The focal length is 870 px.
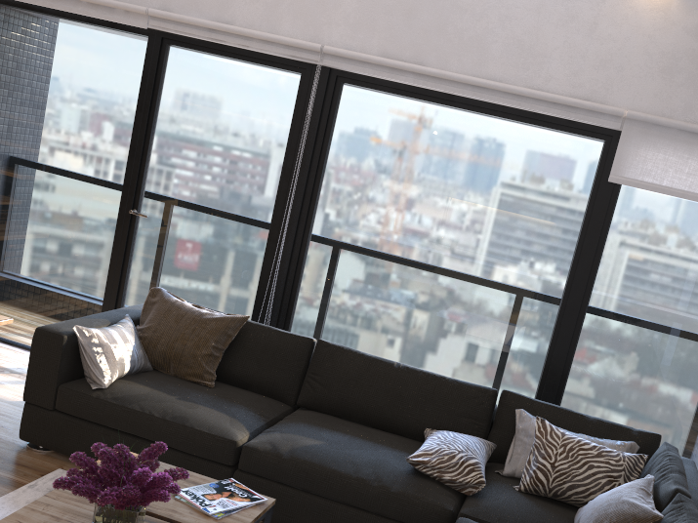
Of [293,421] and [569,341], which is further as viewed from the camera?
[569,341]

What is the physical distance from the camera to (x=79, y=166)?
17.3 feet

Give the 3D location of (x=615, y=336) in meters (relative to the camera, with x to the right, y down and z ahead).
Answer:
(1.40, 0.39, 4.48)

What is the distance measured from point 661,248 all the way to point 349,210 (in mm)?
1681

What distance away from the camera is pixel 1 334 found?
18.1ft

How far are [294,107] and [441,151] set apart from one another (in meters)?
0.87

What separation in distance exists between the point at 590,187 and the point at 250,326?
190 cm

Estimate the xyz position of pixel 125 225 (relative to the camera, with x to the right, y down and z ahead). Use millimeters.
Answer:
(-1315, -206, 5203)

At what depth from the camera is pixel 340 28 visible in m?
4.71

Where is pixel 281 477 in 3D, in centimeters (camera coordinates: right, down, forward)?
(-29, 92, 365)

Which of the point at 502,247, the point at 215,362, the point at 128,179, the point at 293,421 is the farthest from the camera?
the point at 128,179

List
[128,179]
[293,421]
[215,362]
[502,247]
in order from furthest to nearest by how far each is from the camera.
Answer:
[128,179] > [502,247] > [215,362] > [293,421]

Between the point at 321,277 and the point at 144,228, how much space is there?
1126 millimetres

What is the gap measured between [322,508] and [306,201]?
188 centimetres

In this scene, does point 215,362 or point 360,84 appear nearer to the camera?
point 215,362

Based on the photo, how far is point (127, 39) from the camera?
5.14 metres

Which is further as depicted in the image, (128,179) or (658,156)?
(128,179)

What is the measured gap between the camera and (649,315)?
443 centimetres

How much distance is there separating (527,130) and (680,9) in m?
0.92

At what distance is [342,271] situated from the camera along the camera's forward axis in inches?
192

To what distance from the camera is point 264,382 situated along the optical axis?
4377 mm

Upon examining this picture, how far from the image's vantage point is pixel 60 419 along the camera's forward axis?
394cm

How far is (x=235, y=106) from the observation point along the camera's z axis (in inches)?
197
